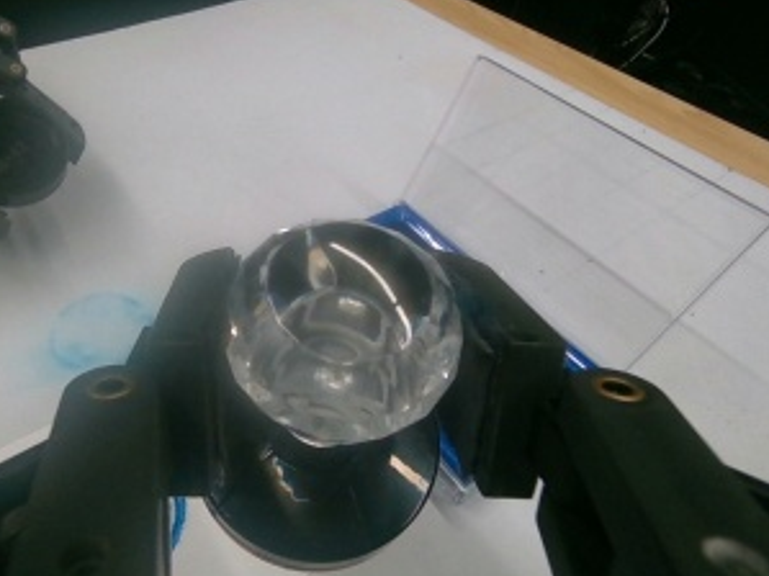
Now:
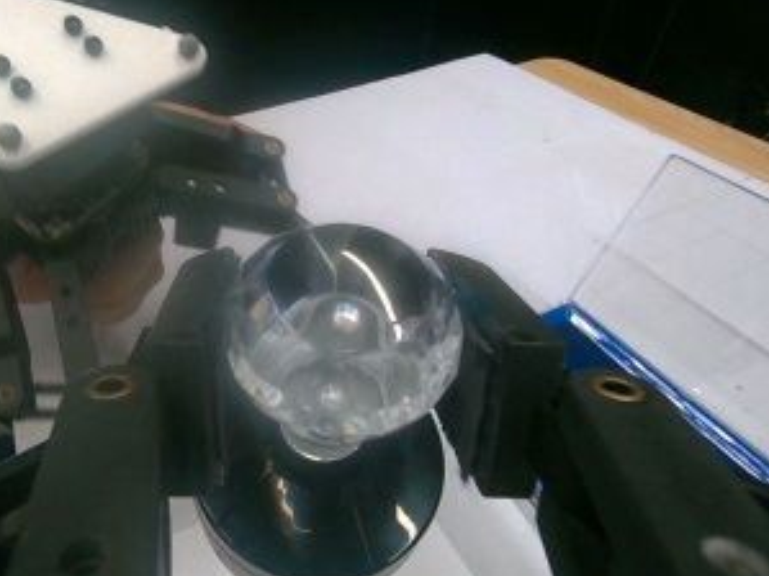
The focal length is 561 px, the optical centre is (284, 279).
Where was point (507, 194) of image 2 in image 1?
[358, 108]
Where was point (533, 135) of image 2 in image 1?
[388, 52]
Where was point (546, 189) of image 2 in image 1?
[395, 102]
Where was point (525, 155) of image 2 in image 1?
[379, 71]
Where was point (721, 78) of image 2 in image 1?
[584, 9]
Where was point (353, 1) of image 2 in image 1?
out of view
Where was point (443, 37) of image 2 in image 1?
out of view
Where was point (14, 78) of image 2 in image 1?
out of view
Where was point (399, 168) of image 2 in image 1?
[256, 85]
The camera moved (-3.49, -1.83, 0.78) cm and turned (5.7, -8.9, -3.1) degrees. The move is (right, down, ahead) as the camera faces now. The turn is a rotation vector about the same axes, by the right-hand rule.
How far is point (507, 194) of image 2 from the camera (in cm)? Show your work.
Same point in image 1: (358, 108)
Lens distortion: small
Without the rotation = (358, 108) rotated by (-5.7, 8.9, 3.1) degrees = (454, 169)
Shift in x = 454 - 507 = -53 px
Pixels from centre = 454 - 284 = 170 px
Depth = (focal length × move right - pixels from centre × move ahead) / shift = (561 × (-3.49) - 170 × 0.78) / (-53) = (-1957.89 - 132.6) / (-53) = -2090.49 / (-53) = 39.4 cm
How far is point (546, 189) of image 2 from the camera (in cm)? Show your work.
Same point in image 1: (395, 102)
Lens distortion: small
Without the rotation = (395, 102) rotated by (-5.7, 8.9, 3.1) degrees = (493, 164)
Shift in x = 493 - 546 = -53 px
Pixels from centre = 493 - 284 = 209 px
Depth = (focal length × move right - pixels from centre × move ahead) / shift = (561 × (-3.49) - 209 × 0.78) / (-53) = (-1957.89 - 163.02) / (-53) = -2120.91 / (-53) = 40.0 cm
